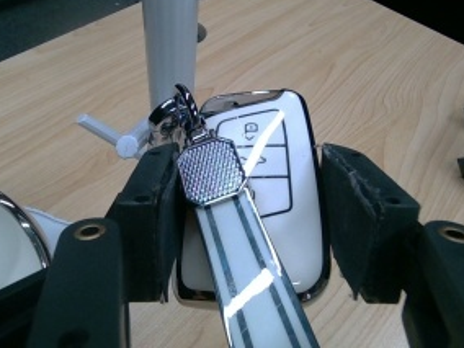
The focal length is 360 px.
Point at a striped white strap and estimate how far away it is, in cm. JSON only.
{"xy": [265, 319], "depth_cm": 6.4}
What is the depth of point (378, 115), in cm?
35.5
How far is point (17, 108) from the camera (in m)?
0.330
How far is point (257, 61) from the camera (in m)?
0.394
